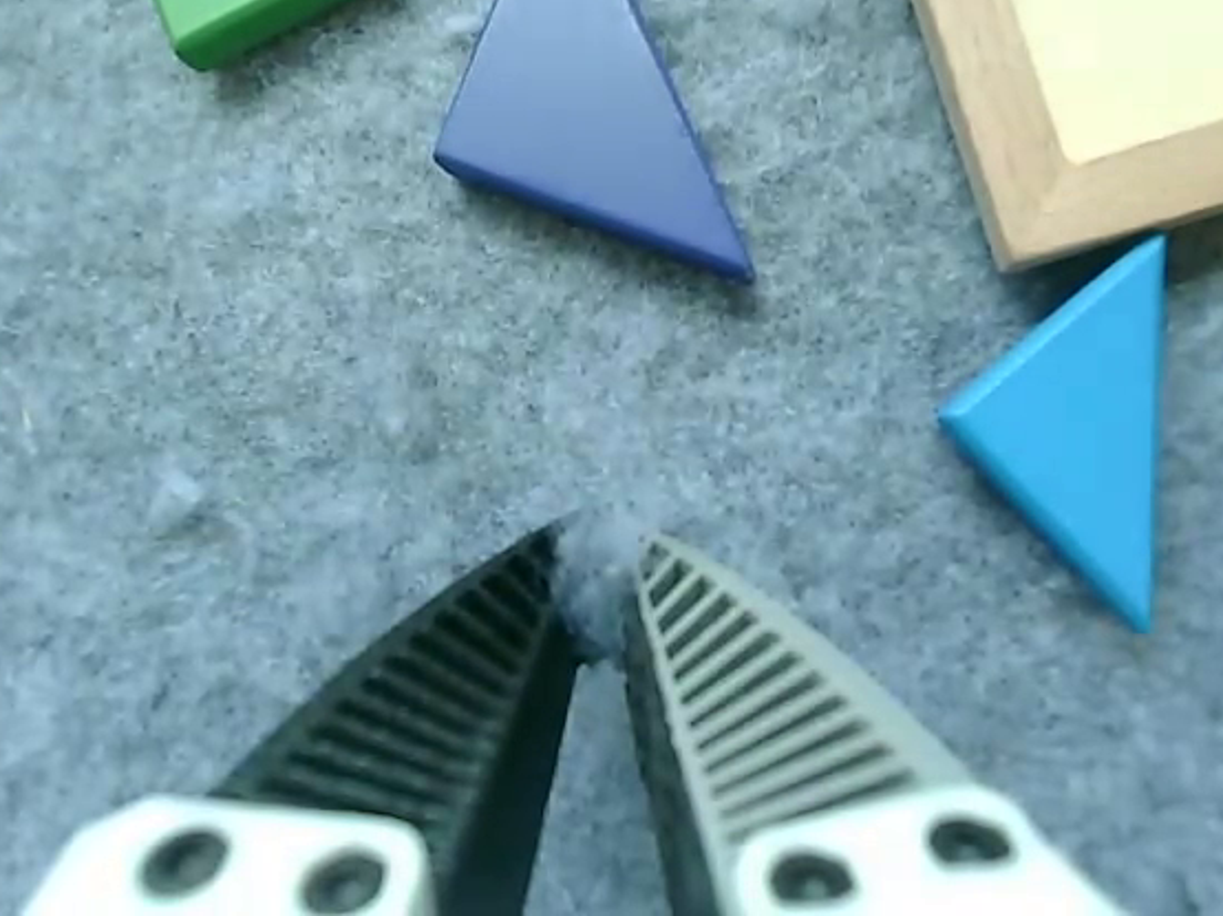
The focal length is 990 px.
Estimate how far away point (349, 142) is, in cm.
14.6
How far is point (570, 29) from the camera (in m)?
0.133
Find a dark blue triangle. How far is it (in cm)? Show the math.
Position in the image: (581, 100)
Edges: (439, 164), (663, 64)
Size in pixels = √((663 − 439)² + (164 − 64)²) = 245 px
Actual size ≈ 3.2 cm
Distance = focal length × actual size ÷ size in pixels = 990 × 3.2 ÷ 245 = 12.9 cm
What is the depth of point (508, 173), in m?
0.132
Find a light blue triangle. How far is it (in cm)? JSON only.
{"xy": [1078, 431], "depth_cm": 11.7}
